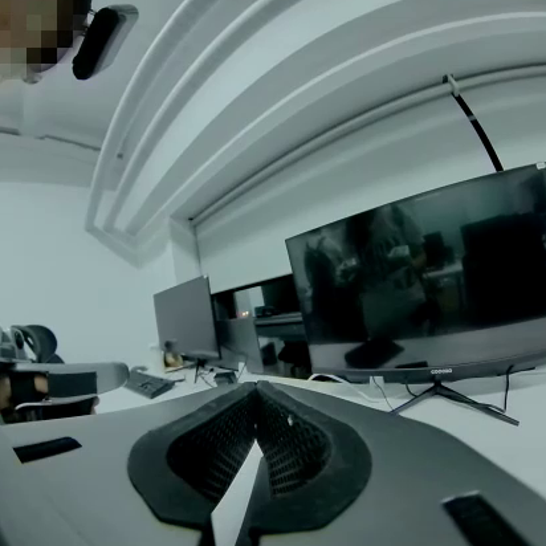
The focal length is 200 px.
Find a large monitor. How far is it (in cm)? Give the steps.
Position in the image: (183, 308)
Opposite edges: (179, 285), (191, 358)
Size in pixels = √((191 - 179)² + (358 - 285)²) = 74 px
True size ≈ 36.8 cm
Distance = focal length · true size / size in pixels = 200 · 36.8 / 74 = 99.5 cm
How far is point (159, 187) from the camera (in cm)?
128.0
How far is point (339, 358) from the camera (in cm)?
44.2
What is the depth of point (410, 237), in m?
0.32
